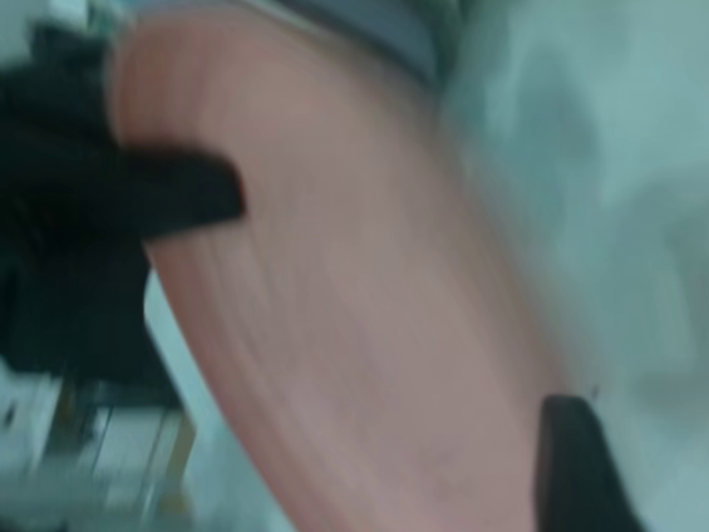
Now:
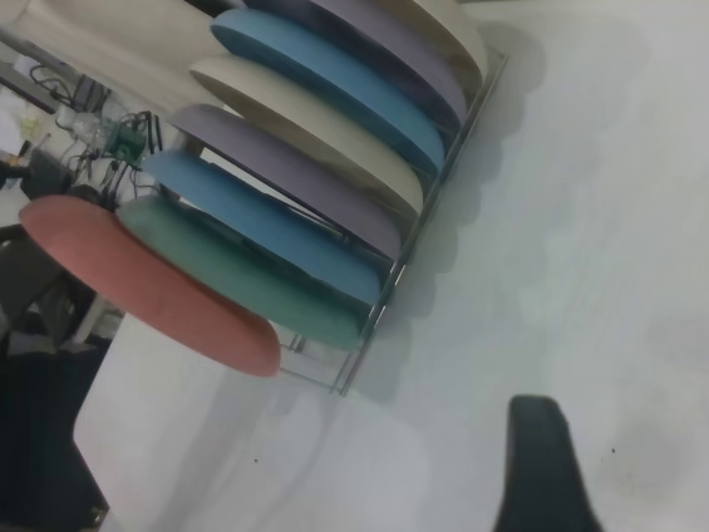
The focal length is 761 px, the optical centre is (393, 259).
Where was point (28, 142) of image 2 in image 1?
[91, 10]
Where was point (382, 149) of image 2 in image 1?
out of view
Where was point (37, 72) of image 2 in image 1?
out of view
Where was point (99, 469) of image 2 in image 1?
[165, 343]
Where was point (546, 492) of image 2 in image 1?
on the gripper
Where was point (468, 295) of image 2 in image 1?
[525, 114]
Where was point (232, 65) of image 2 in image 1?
out of view
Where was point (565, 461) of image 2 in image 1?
on the gripper
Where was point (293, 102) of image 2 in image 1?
out of view
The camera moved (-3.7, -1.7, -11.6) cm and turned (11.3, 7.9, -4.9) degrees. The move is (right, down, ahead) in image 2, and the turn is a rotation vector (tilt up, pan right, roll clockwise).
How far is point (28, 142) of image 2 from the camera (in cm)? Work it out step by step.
Match in image 1: (91, 10)
Lens distortion: small
Corrected for the turn = (91, 10) rotated by (-11.3, -7.9, 4.9) degrees = (-3, 128)
Disparity in x = -3 - 28 = -31 px
Pixels from centre = -3 - 393 = -396 px
Depth = (focal length * move right - pixels from centre * move ahead) / disparity = (761 * (-3.7) - (-396) * (-11.6)) / (-31) = (-2815.7 - 4593.6) / (-31) = -7409.3 / (-31) = 239.0 cm
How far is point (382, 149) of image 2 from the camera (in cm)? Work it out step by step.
Match in image 1: out of view, so can't triangulate
Depth by eye ≈ 49.0 cm
